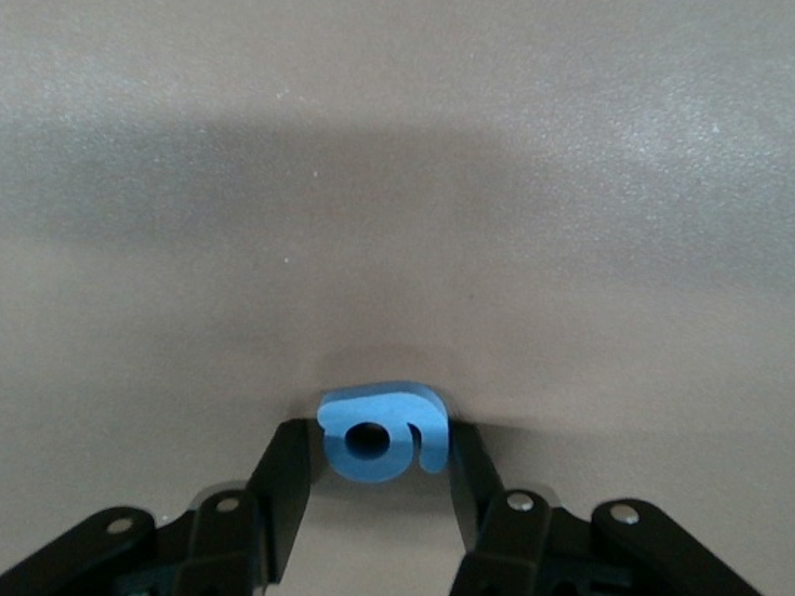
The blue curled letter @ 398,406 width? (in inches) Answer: 1.3 in
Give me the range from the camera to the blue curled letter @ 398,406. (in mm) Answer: 144 mm
